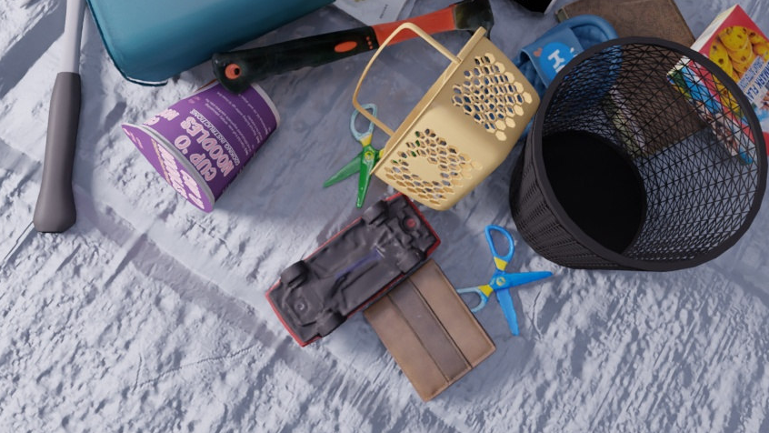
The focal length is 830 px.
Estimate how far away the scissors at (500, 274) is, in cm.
93.6
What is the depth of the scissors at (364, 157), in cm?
96.2
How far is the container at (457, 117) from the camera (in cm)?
88.1
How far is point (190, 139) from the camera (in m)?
0.845
